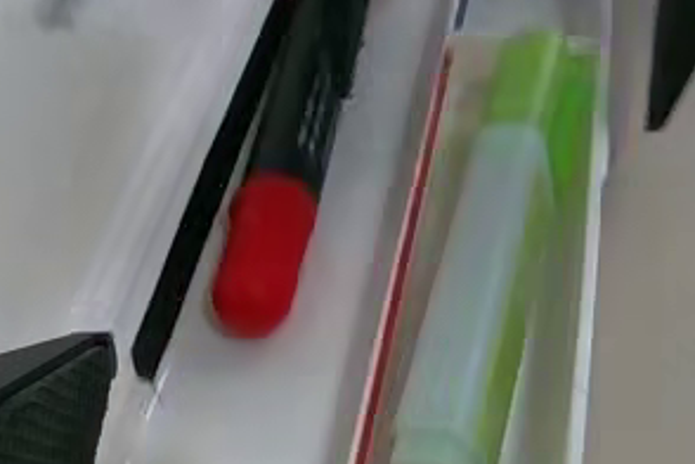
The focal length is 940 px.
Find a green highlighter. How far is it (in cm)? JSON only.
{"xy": [528, 152], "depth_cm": 19.1}
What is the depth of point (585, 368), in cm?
16.7
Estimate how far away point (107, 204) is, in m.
0.194
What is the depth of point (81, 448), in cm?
9.2
